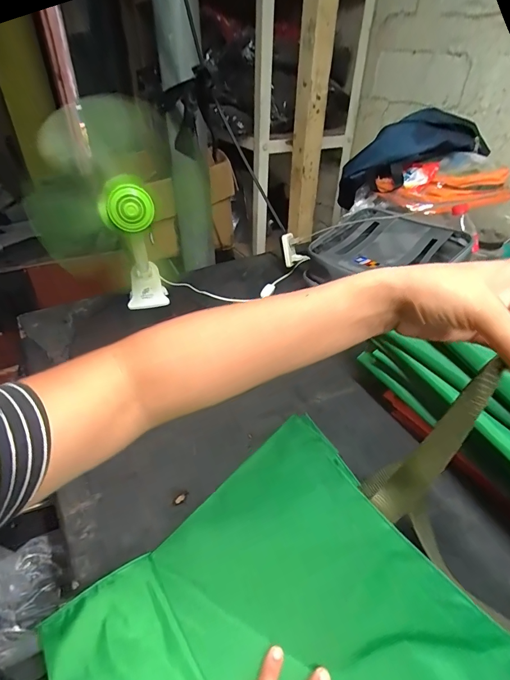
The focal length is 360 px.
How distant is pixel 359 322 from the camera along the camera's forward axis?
25.7 cm

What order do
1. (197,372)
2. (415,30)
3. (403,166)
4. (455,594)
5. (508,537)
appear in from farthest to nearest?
1. (415,30)
2. (403,166)
3. (508,537)
4. (455,594)
5. (197,372)

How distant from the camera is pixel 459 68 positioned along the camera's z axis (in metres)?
1.037

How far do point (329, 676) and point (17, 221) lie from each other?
1532 mm

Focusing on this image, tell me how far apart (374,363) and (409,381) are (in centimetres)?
6.1

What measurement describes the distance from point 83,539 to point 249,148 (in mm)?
1237

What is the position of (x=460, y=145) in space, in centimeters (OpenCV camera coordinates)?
(47.7, -45.1, 83.2)

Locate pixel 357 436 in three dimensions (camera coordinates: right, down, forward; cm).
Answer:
(16.5, 15.5, 57.8)

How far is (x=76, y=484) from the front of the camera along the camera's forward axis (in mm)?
472

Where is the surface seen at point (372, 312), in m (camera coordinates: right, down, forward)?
(0.082, -0.019, 0.252)

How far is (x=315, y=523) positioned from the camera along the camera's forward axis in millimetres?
332

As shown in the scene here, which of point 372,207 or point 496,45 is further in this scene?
point 496,45

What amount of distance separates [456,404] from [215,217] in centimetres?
122.2

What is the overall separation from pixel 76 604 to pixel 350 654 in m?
0.264

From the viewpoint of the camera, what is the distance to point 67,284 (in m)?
1.400

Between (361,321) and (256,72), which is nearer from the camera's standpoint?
(361,321)

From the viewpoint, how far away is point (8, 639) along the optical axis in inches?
27.02

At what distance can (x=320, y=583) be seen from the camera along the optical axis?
332mm

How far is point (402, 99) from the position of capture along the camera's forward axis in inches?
48.20

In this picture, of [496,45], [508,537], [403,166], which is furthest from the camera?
[496,45]

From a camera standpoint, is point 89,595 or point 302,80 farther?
point 302,80

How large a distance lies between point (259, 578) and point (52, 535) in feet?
2.037

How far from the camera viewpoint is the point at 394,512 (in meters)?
0.298
